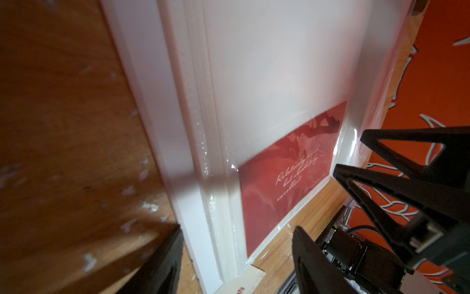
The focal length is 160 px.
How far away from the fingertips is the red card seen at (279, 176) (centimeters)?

5.7

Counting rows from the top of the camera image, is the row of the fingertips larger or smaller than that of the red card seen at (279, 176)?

larger

